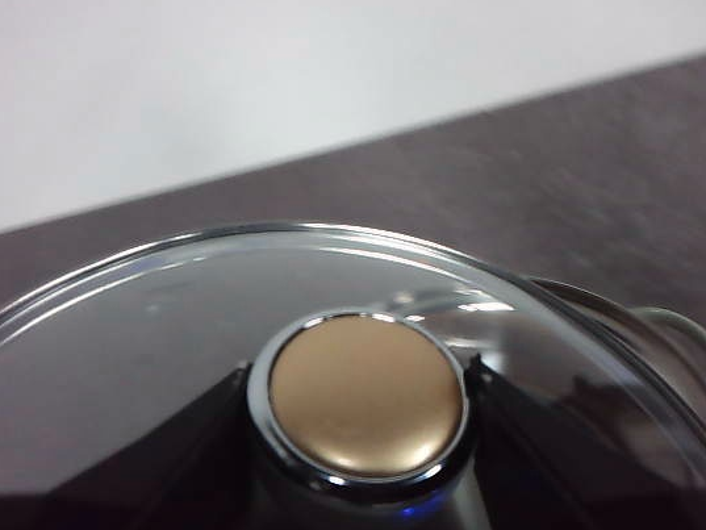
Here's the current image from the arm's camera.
the spot at column 268, row 145 camera depth ... 78.5 centimeters.
the spot at column 454, row 399 camera distance ... 10.9 centimeters.
the spot at column 195, row 478 distance from viewpoint ... 9.2 centimeters.
real distance the spot at column 209, row 133 to the spot at column 594, row 270 ... 48.2 centimeters.
depth reading for the spot at column 363, row 166 ... 83.5 centimeters.
range to the spot at column 594, row 270 ... 62.8 centimeters.
depth reading for the spot at column 209, row 133 ... 74.9 centimeters.
estimated depth of the spot at column 366, row 115 ... 81.1 centimeters.
